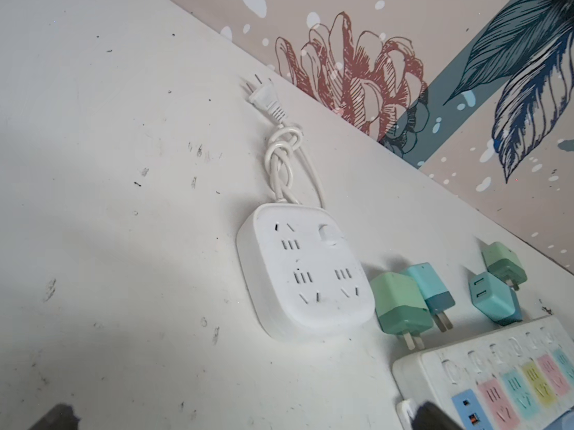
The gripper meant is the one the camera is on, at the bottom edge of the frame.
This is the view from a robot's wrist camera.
1. Left of the end effector or right of it, where's the blue socket block seen at x=477, y=414? Tell me briefly.
Confirmed: right.
2. Where's the plug adapter seen at x=304, y=276 relative to the claw, left or right? Tell me briefly.
Going by the photo, right.
3. How far does the camera sit from the power strip seen at x=504, y=380? Answer in a sentence.
It's about 0.303 m away.
4. Ignoring left-right and up-down, how far ahead of the fingers along the gripper's axis is the blue socket block seen at x=477, y=414? Tell me briefly.
Close to 0.108 m.
